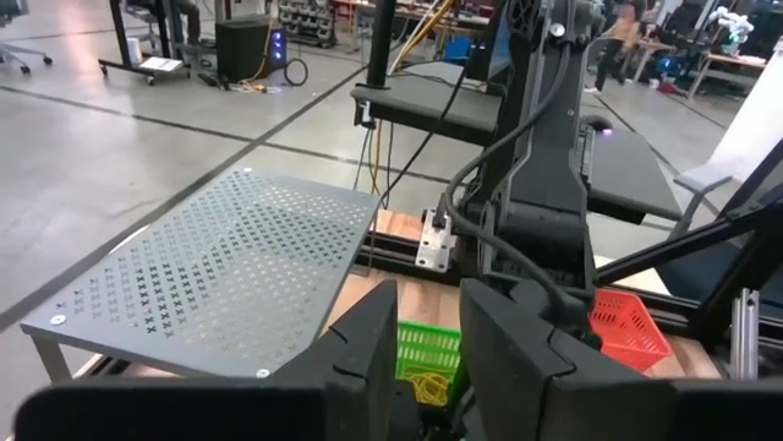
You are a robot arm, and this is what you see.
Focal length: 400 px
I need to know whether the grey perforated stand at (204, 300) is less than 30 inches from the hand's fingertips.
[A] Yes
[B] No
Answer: [A] Yes
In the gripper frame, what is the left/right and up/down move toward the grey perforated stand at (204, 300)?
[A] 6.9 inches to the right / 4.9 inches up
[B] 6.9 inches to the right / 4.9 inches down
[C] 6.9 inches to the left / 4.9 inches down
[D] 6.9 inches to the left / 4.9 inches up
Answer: [C] 6.9 inches to the left / 4.9 inches down
